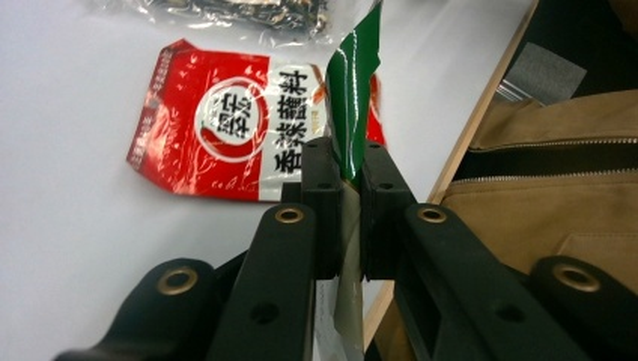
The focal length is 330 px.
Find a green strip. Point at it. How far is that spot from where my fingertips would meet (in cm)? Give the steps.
Where the fingertips would meet: at (333, 166), depth ≈ 10.8 cm
Green strip: at (352, 63), depth ≈ 9.7 cm
Ahead = object depth − fingertip depth = 9.7 − 10.8 = -1.1 cm
Right of the fingertips ≈ 0.5 cm
Down from the fingertips ≈ -3.0 cm
Straight-line distance = √(ahead² + right² + down²) = √((-1.1)² + 0.5² + (-3.0)²) = 3.2 cm
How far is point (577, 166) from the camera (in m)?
0.274
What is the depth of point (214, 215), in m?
0.255
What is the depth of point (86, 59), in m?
0.295
